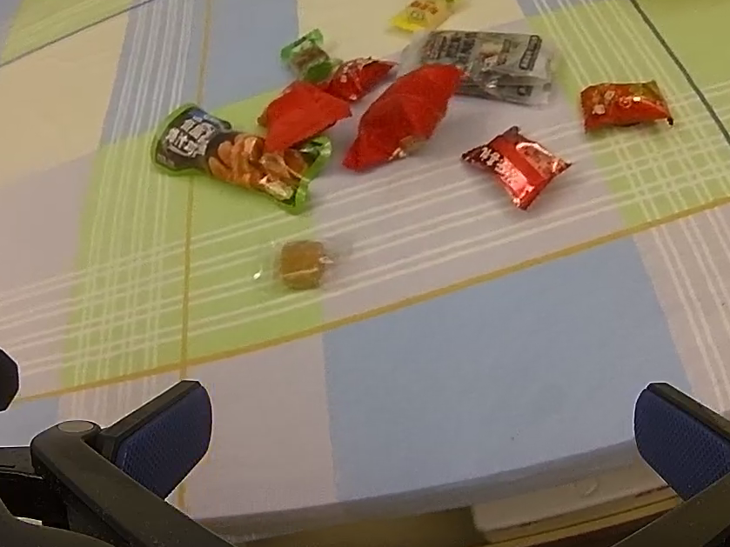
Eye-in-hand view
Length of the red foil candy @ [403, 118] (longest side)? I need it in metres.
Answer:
My estimate is 0.07 metres.
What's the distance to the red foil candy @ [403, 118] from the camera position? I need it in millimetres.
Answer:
Its depth is about 316 millimetres.
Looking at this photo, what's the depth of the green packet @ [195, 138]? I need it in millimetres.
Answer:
Roughly 358 millimetres.
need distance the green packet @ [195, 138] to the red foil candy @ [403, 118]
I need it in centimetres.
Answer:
Best guess: 13 centimetres.
